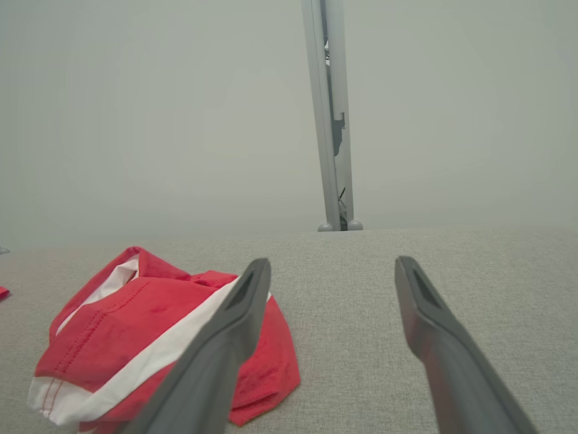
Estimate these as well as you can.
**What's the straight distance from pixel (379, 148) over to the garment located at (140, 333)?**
Best guess: 61.4 centimeters.

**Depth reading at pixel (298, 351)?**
Pixel (298, 351) sits about 26.5 centimeters away.

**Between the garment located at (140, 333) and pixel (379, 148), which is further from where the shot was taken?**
Pixel (379, 148) is the more distant one.

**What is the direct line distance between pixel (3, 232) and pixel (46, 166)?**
They're about 28.0 centimeters apart.

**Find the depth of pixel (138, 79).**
72.7 centimeters.

